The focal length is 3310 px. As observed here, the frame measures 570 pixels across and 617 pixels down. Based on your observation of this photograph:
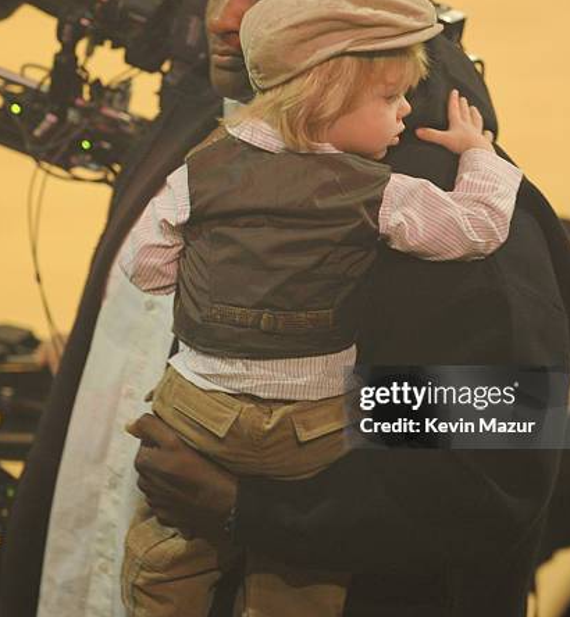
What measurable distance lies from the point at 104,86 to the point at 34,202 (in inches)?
12.7

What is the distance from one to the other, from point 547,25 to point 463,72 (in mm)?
525

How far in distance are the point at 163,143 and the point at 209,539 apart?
0.62m

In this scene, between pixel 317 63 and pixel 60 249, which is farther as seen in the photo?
pixel 60 249

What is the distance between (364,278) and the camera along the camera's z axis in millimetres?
4507

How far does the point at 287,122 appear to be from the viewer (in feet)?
14.5

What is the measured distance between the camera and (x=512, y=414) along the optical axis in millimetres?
4880

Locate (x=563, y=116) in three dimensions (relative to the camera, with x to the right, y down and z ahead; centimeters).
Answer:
(43, -30, 510)

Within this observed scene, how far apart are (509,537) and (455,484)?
0.36 feet

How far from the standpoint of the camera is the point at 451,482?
15.9ft

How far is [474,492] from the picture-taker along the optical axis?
485 cm

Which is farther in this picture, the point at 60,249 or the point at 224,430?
the point at 60,249

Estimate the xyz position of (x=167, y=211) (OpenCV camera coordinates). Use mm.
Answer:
(-161, -133, 4546)

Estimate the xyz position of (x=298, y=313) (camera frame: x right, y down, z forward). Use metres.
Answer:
(0.02, 0.01, 4.46)

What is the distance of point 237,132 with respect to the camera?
451cm

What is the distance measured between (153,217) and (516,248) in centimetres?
50

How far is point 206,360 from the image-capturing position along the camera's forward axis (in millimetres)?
4549

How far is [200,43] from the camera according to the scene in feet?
16.2

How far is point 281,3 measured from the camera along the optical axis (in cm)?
440

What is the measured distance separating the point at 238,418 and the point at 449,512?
48cm
